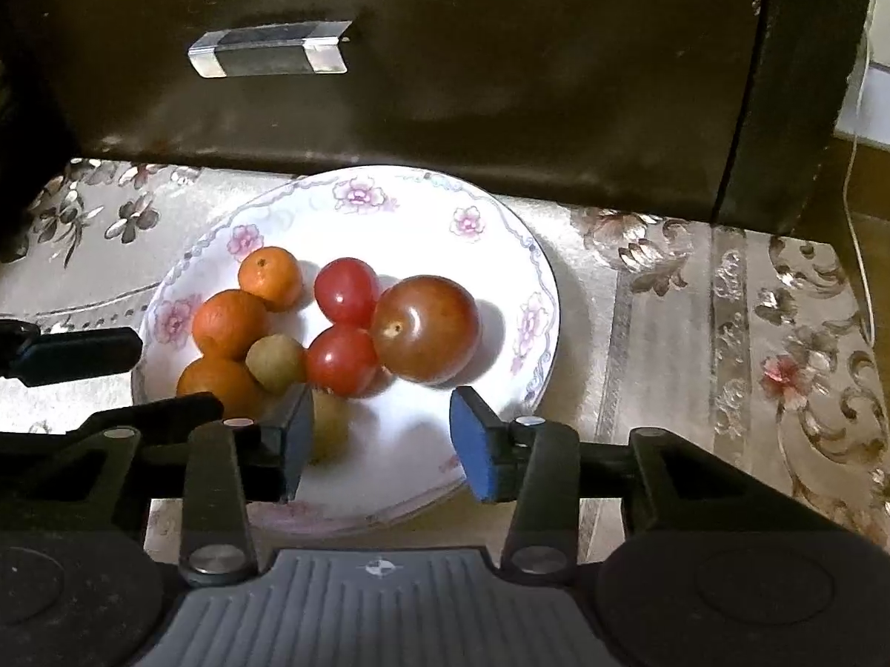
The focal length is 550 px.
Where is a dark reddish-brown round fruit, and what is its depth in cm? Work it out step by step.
Position in the image: (426, 326)
Edge pixels: (373, 315), (478, 342)
Size in pixels = √((478 - 373)² + (342 - 315)²) = 108 px
Physical size ≈ 4.0 cm
Distance = focal length · physical size / size in pixels = 550 · 4.0 / 108 = 20.4 cm
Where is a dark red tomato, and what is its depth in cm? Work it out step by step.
Position in the image: (340, 359)
Edge pixels: (310, 345), (376, 372)
Size in pixels = √((376 - 310)² + (372 - 345)²) = 71 px
Physical size ≈ 2.8 cm
Distance = focal length · physical size / size in pixels = 550 · 2.8 / 71 = 21.7 cm
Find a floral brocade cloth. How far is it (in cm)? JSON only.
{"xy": [719, 336], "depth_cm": 20.7}
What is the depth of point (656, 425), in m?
0.190
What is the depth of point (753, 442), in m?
0.172
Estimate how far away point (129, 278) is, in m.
0.305
